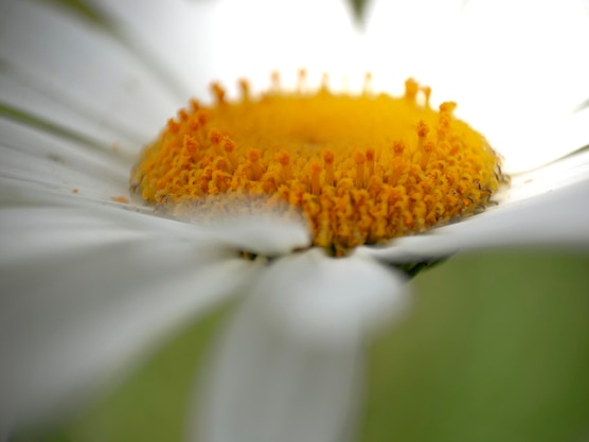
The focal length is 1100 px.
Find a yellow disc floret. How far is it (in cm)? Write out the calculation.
Location: (322, 161)
Opposite edges: (141, 155), (500, 171)
Apparent size = sqrt((500 - 141)^2 + (171 - 155)^2) = 359 px
Physical size ≈ 1.6 cm
Depth = focal length * physical size / apparent size = 1100 * 1.6 / 359 = 4.9 cm
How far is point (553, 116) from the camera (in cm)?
5.6
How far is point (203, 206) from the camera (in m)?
0.047
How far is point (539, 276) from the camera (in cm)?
5.9
